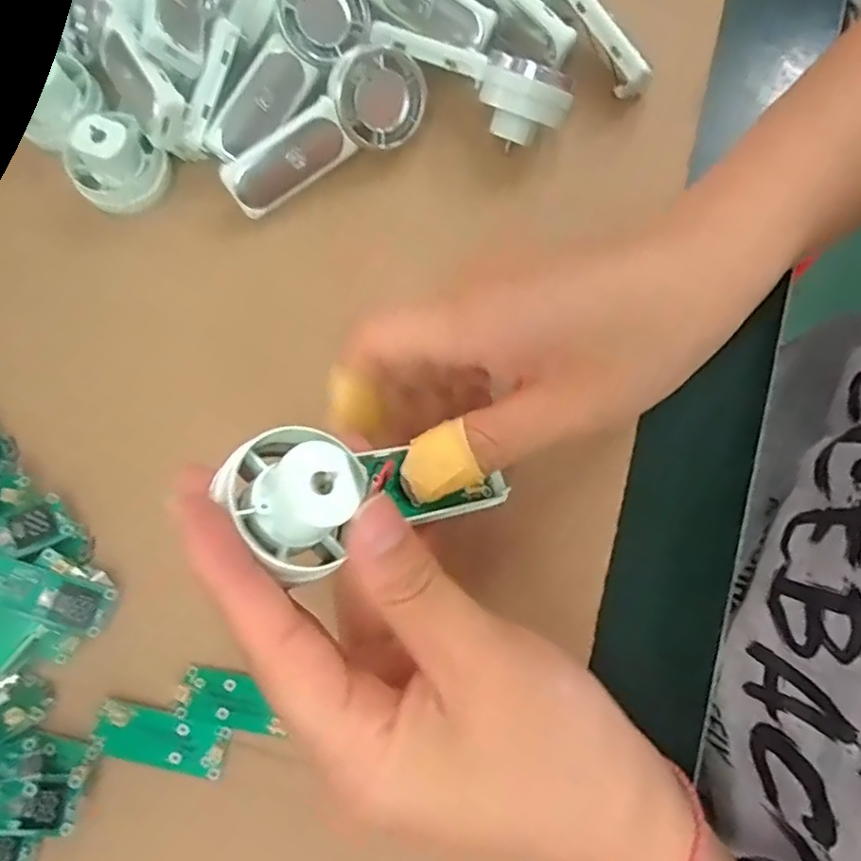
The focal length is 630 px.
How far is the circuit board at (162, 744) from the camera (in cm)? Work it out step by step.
Opposite edges: (96, 723), (225, 756)
Actual size ≈ 5.0 cm
Size in the image = √((225 - 96)² + (756 - 723)²) = 133 px
Distance from the camera = focal length · actual size / size in the image = 630 · 5.0 / 133 = 23.7 cm
